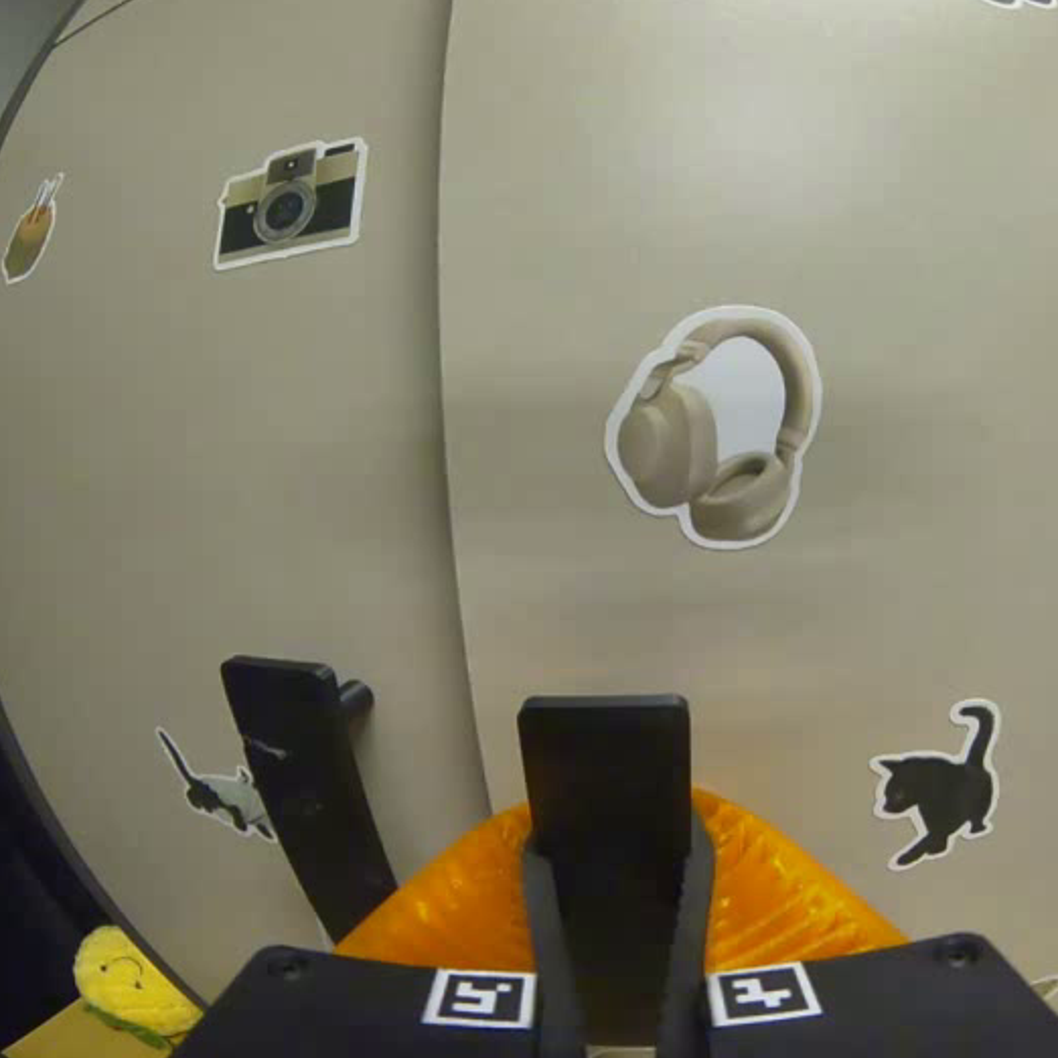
The headphone sticker at (730,497) is roughly 39 millimetres across.
